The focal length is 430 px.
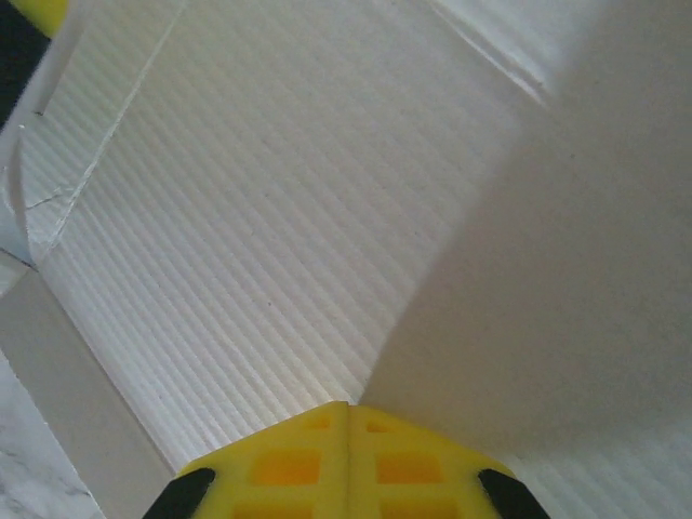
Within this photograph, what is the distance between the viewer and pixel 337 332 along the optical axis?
3.70 inches

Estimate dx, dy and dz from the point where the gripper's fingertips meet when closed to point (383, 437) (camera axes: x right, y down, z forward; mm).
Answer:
(6, -5, -18)

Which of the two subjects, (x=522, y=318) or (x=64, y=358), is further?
(x=64, y=358)

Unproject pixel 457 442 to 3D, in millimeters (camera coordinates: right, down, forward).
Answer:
(23, 36, 86)

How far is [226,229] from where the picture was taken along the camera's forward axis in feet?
0.34

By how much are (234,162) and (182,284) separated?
36 mm

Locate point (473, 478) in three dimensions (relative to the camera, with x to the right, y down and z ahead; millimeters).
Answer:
(18, 31, 61)

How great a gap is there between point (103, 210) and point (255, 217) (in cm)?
5.3

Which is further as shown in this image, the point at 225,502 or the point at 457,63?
the point at 457,63

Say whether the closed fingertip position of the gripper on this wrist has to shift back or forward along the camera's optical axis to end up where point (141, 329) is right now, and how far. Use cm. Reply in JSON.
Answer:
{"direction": "forward", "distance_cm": 2.7}

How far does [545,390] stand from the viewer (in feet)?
0.26

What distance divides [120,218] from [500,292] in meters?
0.10

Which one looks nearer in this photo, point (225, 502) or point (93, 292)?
point (225, 502)

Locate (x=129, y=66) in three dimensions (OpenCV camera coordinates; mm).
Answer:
(-57, -52, 111)

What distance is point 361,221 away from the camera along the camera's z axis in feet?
0.29

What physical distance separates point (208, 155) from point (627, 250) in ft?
0.30

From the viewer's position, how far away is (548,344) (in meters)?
0.08

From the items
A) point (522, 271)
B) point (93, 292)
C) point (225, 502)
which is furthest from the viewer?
point (93, 292)

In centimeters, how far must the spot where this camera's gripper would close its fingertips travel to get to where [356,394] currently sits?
0.7

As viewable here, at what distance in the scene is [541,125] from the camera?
7.3 centimetres

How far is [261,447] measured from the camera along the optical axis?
2.81 inches

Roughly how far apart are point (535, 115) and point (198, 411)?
10.7 cm

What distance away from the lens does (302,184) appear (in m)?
0.09

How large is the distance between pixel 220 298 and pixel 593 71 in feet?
0.30

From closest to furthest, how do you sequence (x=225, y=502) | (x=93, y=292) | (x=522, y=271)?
(x=225, y=502) < (x=522, y=271) < (x=93, y=292)

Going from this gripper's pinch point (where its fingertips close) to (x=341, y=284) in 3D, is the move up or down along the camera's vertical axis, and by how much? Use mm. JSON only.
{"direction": "up", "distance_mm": 31}

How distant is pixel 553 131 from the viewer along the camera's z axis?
2.87 inches
